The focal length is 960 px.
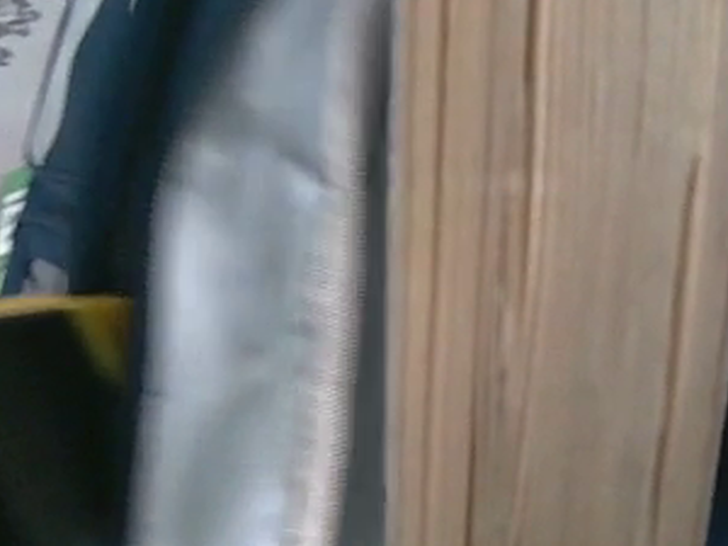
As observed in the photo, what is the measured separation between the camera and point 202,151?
0.20 m

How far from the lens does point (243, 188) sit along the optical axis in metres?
0.20

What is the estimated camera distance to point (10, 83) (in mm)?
674

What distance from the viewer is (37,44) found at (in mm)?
660

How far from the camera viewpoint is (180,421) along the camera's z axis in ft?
0.67

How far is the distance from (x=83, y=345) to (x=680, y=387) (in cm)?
17.5

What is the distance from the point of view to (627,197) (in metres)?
0.05

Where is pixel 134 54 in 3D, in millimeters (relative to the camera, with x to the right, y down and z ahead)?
(-48, -46, 222)

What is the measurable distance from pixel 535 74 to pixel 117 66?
0.19m

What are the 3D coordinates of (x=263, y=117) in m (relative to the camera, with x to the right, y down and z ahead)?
(-0.019, -0.030, 0.198)

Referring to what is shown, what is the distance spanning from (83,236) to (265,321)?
58 millimetres

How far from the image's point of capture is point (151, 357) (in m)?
0.21

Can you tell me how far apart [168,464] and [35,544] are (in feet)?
0.10

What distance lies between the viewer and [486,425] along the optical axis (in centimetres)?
4.9

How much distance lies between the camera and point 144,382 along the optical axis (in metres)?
0.21

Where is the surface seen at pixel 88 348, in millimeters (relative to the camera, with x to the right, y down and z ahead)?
(-57, 16, 209)

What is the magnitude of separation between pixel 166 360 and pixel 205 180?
0.123 ft
